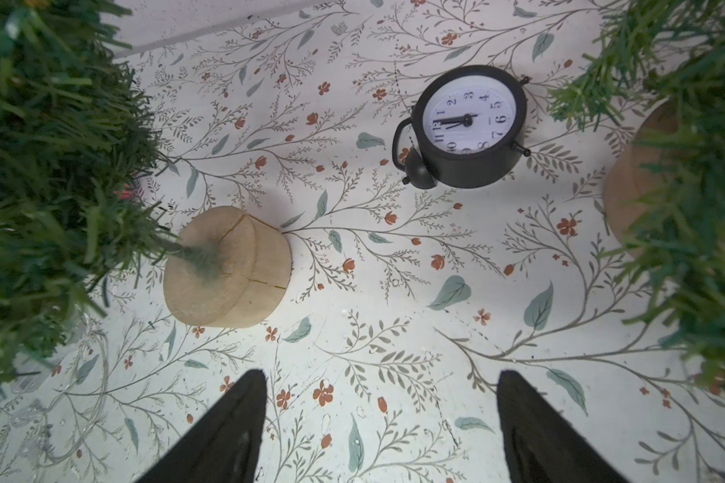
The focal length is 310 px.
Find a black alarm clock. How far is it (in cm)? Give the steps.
Position in the image: (466, 119)
Opposite edges: (460, 67), (461, 188)
Apparent size = sqrt((461 - 460)**2 + (188 - 67)**2) = 121 px
True size ~ 9.4 cm
Distance from the camera = focal length * true size / apparent size = 310 * 9.4 / 121 = 24.1 cm
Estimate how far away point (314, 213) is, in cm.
30.1
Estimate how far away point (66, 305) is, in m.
0.147
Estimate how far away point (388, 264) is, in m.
0.259
